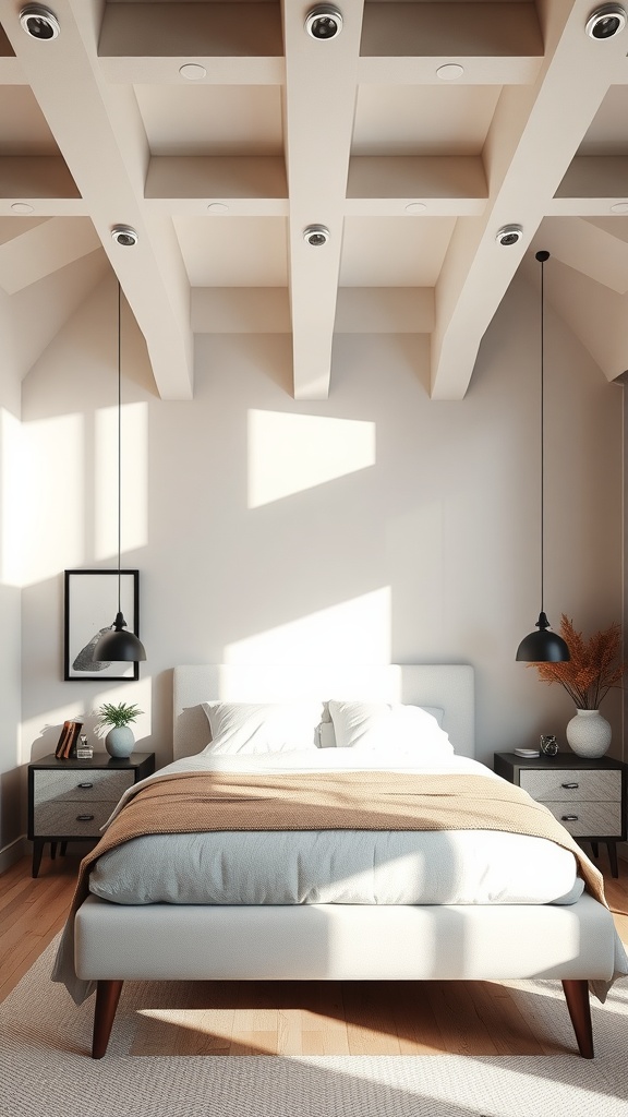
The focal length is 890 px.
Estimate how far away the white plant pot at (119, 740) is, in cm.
474.6
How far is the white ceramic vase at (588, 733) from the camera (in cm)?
467.6
